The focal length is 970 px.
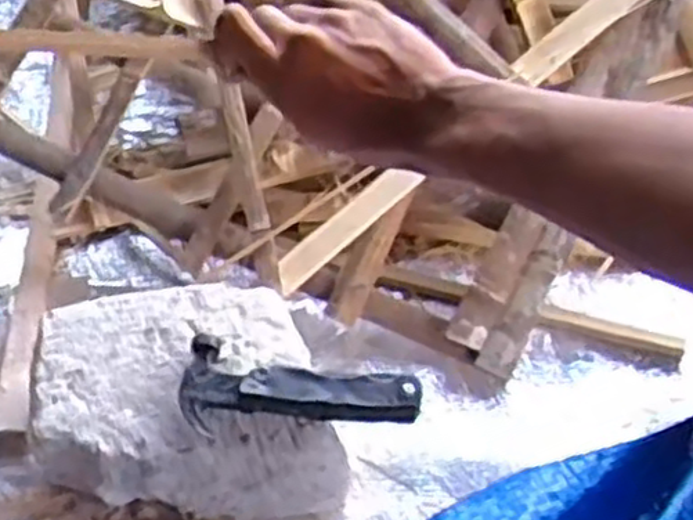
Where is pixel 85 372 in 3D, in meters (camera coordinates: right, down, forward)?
(-0.180, 0.078, 0.662)

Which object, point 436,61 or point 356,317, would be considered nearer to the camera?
point 436,61

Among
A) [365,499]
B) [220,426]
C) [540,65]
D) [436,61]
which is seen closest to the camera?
[436,61]

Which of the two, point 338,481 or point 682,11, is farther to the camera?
point 682,11

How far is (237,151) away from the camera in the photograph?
2.518 feet

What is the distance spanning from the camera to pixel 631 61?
2.655ft

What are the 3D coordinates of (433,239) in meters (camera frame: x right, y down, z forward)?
(0.075, -0.017, 0.841)

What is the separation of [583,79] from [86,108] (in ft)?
1.405

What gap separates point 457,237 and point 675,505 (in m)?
0.534

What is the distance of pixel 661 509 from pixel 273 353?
1.285ft

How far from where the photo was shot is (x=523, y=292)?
76.3cm

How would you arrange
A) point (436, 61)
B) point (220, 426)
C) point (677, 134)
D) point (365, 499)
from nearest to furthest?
point (677, 134) → point (436, 61) → point (220, 426) → point (365, 499)

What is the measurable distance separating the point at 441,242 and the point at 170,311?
275 mm

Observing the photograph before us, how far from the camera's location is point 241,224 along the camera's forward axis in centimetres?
77.6

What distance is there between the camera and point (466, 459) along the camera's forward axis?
0.725 meters

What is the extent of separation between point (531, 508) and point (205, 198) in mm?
561

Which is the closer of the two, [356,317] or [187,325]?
[187,325]

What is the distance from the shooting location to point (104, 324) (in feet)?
2.249

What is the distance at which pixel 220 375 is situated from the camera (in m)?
0.638

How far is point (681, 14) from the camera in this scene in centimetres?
80.5

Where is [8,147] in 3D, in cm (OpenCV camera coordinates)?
(-28.2, -9.4, 80.3)

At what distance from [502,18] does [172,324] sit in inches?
14.91

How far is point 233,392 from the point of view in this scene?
0.624m
